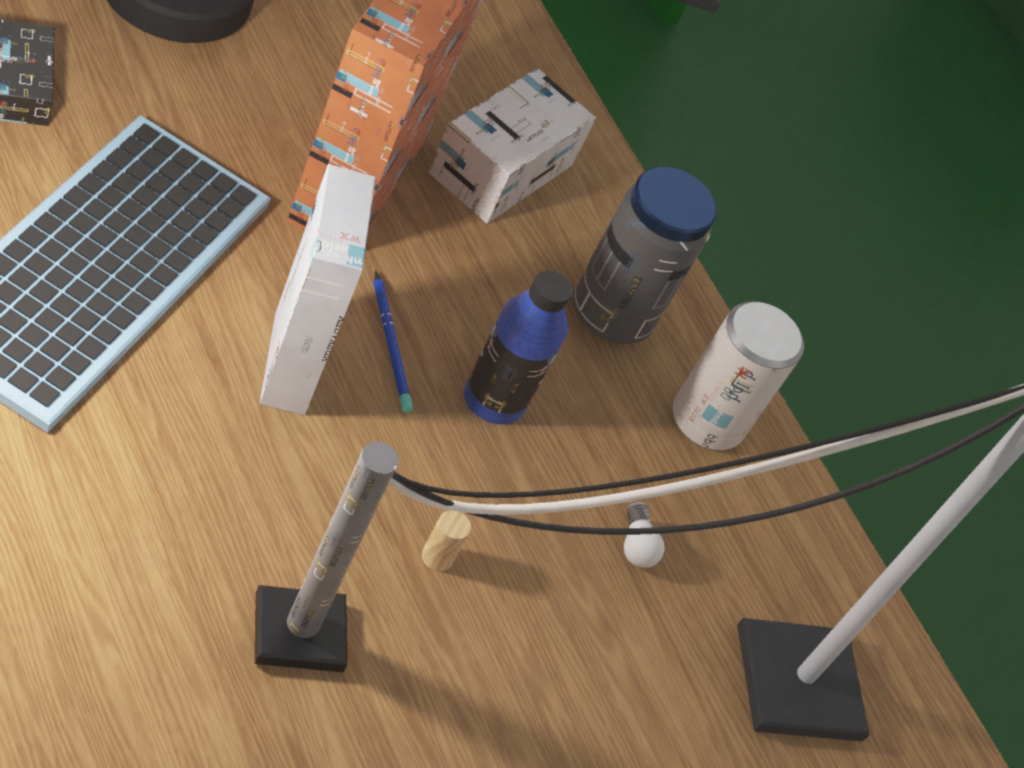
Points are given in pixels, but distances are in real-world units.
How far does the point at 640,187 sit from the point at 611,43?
1.83 m

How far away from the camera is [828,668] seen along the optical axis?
144.7 centimetres

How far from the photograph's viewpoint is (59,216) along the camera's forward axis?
147.2 centimetres

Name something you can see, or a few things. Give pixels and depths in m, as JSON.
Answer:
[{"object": "box", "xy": [511, 145], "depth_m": 1.613}, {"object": "can", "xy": [737, 375], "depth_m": 1.488}]

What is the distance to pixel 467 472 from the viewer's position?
1470 millimetres

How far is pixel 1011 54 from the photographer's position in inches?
143.60

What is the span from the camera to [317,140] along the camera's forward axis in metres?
1.49

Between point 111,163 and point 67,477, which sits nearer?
point 67,477

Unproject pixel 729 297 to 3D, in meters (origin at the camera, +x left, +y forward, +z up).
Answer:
(-0.344, 2.999, 0.137)

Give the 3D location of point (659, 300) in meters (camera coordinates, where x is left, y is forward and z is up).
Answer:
(-0.121, 1.556, 0.068)

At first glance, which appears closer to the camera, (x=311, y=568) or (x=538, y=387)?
(x=311, y=568)

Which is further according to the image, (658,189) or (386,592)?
(658,189)

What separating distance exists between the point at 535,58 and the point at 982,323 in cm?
157.5

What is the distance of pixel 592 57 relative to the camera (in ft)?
10.65

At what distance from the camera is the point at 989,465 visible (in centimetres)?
121.8

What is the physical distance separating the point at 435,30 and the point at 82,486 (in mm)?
428

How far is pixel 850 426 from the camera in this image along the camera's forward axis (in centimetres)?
291.3

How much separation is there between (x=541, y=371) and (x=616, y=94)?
71.51 inches
